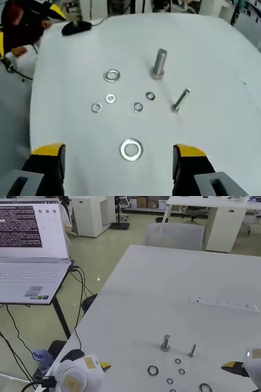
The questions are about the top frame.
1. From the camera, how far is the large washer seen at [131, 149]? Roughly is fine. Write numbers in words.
One hundred ninety-one millimetres
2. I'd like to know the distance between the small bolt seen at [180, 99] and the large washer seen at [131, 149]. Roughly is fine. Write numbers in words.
One hundred twelve millimetres
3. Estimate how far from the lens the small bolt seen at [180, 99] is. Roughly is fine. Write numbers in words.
Two hundred seven millimetres
